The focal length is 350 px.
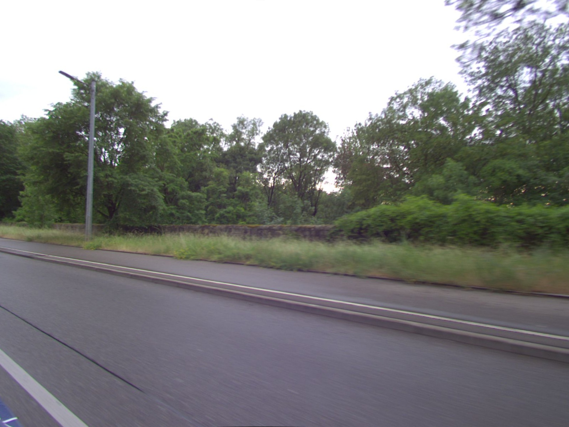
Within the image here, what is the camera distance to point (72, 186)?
22.3 m

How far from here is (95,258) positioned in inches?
493

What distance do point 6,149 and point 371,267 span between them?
54.9 m

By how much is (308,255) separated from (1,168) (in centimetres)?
5275

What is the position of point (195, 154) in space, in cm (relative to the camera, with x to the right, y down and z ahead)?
(-881, -559, 3434)

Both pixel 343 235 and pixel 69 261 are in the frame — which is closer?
pixel 69 261

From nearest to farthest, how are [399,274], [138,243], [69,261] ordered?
[399,274] → [69,261] → [138,243]

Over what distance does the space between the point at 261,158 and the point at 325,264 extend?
34.4 metres

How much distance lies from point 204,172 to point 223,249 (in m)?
26.2

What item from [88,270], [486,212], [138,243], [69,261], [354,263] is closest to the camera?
[354,263]

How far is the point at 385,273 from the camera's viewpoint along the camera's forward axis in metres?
8.07

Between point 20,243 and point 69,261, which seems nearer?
point 69,261

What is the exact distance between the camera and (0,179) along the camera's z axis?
145 feet

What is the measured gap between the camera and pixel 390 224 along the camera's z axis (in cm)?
1259

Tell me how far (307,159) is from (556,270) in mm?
39314

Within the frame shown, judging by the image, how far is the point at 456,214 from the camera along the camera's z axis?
37.0 ft

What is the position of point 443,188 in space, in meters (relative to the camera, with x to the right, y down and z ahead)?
(9.17, -1.41, 21.12)

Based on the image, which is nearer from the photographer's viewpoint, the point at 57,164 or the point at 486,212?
the point at 486,212

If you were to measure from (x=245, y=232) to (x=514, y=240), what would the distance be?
36.0ft

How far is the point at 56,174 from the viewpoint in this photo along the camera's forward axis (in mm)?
21477

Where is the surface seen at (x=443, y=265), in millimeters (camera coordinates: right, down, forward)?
(3279, 1037, 7552)

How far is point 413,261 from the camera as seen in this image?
26.0 feet

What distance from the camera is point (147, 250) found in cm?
1411
